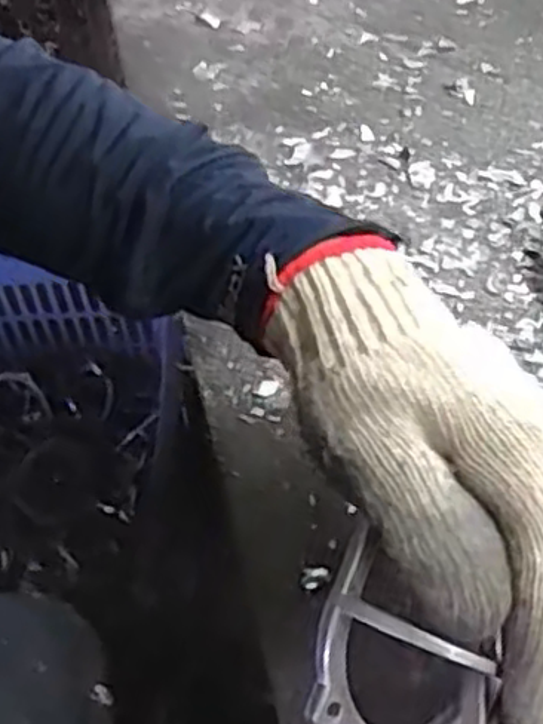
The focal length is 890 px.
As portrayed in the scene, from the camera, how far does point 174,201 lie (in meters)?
0.341

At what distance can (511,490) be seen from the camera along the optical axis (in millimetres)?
274

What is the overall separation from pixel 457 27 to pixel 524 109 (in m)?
0.128

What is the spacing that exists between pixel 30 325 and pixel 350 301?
0.890m

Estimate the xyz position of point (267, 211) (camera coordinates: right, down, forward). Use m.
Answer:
(-0.001, -0.058, 0.335)

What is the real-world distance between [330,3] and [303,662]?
1.786ft

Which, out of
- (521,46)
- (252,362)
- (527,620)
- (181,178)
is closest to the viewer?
(527,620)

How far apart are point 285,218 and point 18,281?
807 mm

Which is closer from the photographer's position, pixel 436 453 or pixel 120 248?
pixel 436 453

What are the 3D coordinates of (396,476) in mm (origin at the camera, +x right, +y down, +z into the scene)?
(39, 35, 276)

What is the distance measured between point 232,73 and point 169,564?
1.991 feet

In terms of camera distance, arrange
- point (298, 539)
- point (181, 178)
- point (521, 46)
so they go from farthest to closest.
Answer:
point (521, 46) > point (298, 539) > point (181, 178)

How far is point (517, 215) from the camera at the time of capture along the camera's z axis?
1.716ft

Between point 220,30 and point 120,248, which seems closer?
point 120,248

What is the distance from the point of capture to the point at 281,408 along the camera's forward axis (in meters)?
0.437

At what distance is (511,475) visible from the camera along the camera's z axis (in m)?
0.275

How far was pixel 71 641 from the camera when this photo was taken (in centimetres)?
50.7

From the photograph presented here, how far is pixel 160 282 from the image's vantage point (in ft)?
1.183

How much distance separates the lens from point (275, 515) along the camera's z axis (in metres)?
0.397

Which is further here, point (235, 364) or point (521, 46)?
point (521, 46)

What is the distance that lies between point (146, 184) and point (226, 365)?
0.138 m

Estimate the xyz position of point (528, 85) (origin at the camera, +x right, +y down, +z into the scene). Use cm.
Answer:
(18.9, -20.3, 62.2)

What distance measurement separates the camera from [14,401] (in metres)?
1.156
